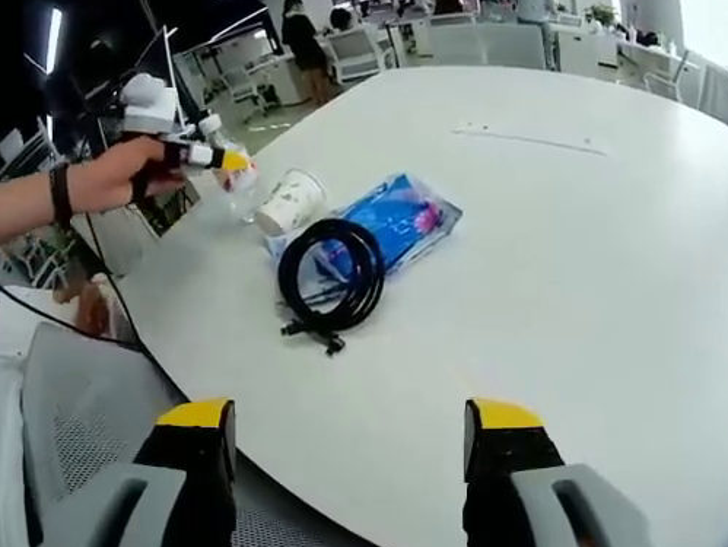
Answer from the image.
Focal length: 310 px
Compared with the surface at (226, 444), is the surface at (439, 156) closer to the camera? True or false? False.
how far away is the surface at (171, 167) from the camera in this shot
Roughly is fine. It's roughly 308 millimeters from the lens.
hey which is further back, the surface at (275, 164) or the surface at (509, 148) The surface at (275, 164), by depth.
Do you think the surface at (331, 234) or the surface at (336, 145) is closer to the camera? The closer one is the surface at (331, 234).
